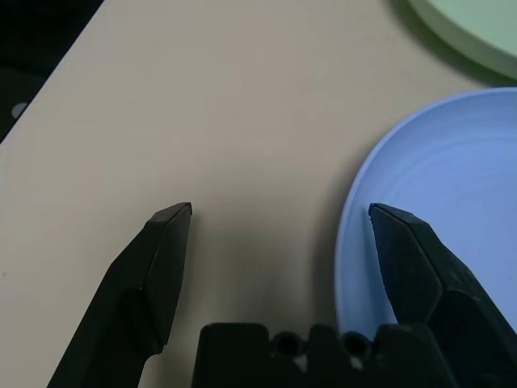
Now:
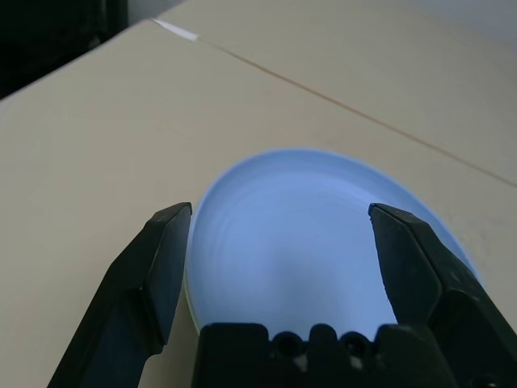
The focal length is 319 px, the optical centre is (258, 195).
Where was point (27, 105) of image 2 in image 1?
out of view
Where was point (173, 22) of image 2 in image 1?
out of view
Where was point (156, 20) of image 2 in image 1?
out of view
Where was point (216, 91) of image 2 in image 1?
out of view
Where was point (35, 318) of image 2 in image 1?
[292, 64]
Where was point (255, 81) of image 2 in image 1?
out of view
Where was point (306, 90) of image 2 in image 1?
out of view
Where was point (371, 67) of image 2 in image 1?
out of view
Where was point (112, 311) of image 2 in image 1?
on the gripper
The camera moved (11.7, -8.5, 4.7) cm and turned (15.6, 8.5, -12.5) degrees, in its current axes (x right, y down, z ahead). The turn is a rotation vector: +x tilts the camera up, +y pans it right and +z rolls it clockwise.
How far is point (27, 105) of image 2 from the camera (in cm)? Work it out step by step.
In image 1: out of view, so can't triangulate
Depth by eye ≈ 25.3 cm
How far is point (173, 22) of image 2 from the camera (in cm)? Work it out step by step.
In image 1: out of view, so can't triangulate
Depth by eye ≈ 41.0 cm
